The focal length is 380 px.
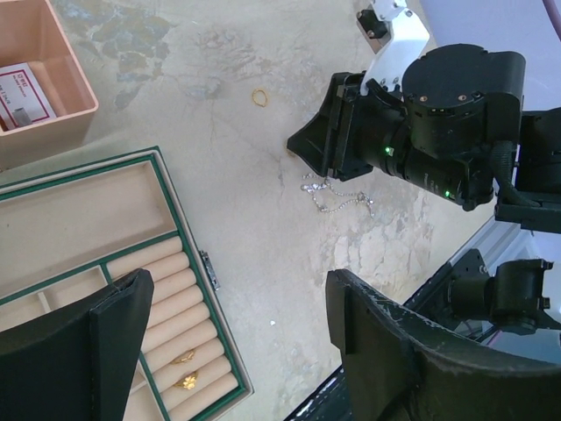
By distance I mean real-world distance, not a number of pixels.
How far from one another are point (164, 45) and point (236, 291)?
0.879ft

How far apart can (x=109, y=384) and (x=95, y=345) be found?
0.016m

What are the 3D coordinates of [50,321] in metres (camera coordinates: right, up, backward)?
(-0.055, -0.027, -0.087)

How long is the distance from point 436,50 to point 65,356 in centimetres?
26.7

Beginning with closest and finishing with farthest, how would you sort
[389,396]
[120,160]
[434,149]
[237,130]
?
[389,396]
[434,149]
[120,160]
[237,130]

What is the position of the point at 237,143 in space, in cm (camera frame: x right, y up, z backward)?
(-4.8, 7.5, -42.0)

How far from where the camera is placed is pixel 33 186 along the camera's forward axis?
0.255 meters

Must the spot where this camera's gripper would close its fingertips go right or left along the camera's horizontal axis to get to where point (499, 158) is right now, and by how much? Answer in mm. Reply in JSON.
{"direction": "right", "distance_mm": 158}

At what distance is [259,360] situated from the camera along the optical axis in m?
0.396

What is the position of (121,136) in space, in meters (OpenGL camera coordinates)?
(-0.151, 0.070, -0.350)

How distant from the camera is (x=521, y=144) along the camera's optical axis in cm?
27.5

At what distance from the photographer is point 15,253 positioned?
256 millimetres

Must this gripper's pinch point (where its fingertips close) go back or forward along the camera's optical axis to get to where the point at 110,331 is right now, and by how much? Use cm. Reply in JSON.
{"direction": "back", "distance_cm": 4.5}

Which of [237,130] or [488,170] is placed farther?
[237,130]

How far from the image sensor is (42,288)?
0.249 meters

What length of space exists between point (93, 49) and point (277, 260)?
11.12 inches

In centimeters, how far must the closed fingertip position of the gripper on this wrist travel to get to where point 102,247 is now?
18.9

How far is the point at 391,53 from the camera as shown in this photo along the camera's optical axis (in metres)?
0.310

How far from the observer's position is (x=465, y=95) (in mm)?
231

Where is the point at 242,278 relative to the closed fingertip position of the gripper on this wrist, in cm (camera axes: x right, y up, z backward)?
(-2.6, -4.6, -25.2)

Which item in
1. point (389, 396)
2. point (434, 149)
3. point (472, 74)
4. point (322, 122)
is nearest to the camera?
point (389, 396)

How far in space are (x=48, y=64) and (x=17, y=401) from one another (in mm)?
319

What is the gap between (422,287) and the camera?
1.838 feet

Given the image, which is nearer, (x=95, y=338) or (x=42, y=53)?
(x=95, y=338)

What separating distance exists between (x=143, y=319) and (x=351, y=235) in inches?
15.38

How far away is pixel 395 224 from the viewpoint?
1.794 feet

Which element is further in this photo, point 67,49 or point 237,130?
point 237,130
